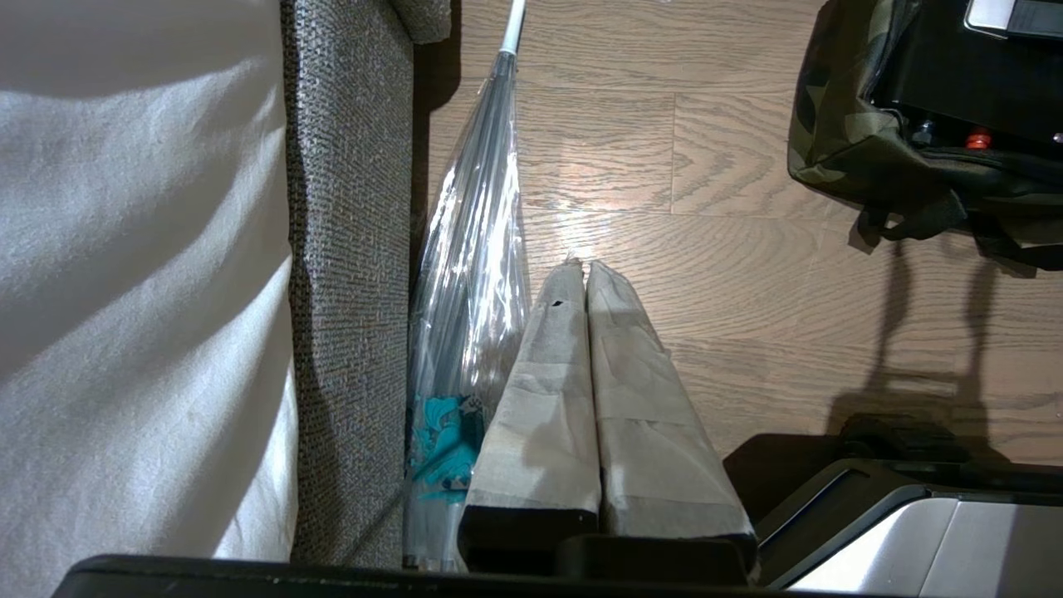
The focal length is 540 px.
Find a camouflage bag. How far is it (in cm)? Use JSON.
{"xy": [950, 188], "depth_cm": 45.4}
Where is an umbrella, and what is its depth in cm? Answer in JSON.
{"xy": [470, 296], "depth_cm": 53.3}
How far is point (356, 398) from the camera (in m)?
0.343
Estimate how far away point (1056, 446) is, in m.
0.579
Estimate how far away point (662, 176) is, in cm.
58.6
